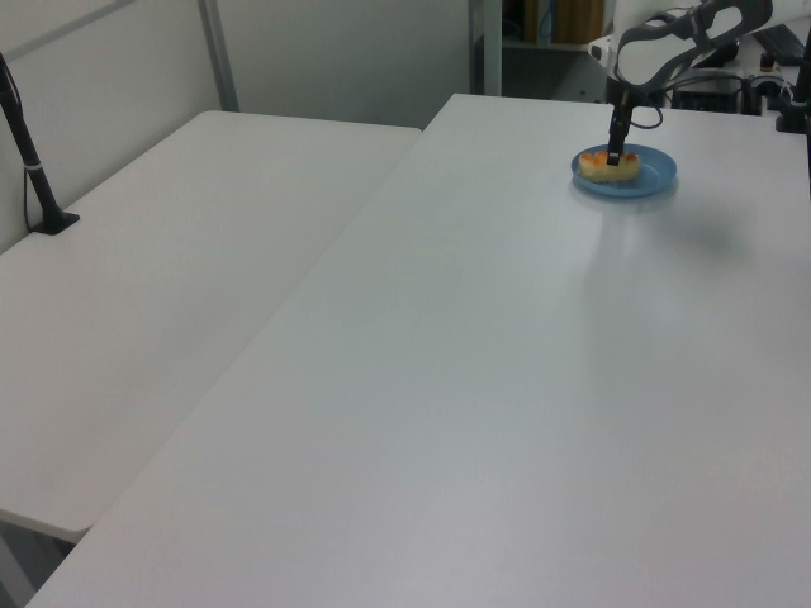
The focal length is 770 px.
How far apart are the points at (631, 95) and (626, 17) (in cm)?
14.7
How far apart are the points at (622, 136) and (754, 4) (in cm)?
37.3
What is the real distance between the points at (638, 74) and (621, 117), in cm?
20.8
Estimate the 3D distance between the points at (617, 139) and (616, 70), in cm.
12.4
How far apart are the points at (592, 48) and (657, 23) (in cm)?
20.6
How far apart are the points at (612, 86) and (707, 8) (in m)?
0.296
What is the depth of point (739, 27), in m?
1.051
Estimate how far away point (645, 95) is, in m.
1.365
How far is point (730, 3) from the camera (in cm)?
104.4
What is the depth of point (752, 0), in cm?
102.4
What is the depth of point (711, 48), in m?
1.093
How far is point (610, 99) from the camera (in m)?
1.377
